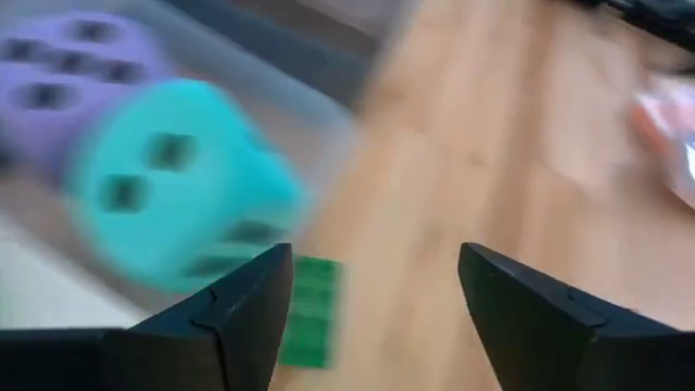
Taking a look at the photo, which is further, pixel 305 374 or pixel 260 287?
pixel 305 374

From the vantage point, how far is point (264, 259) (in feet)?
0.30

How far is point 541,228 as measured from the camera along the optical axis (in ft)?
0.96

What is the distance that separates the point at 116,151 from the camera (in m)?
0.15

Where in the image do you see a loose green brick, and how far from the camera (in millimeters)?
[307,315], 206 millimeters

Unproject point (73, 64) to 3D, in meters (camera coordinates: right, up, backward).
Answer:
(-0.135, 0.065, -0.170)

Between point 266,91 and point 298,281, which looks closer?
point 298,281

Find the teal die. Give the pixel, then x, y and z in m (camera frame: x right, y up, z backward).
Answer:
[174,196], at (-0.072, 0.001, -0.144)

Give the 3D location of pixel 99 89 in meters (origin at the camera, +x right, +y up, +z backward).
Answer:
(-0.120, 0.052, -0.166)

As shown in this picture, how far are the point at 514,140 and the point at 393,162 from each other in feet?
0.41

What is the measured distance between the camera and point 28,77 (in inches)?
6.38

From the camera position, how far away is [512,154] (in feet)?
1.05

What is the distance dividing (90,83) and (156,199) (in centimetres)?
7.5

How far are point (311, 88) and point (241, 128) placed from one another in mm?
162

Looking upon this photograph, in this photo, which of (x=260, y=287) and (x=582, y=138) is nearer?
(x=260, y=287)

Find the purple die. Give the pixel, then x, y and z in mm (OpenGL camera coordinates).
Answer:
(60, 75), at (-138, 59, -166)

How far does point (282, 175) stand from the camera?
0.548 ft

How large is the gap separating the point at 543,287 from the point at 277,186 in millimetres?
118

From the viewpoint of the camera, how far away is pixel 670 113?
36.6 centimetres

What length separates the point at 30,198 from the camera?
22.0 centimetres
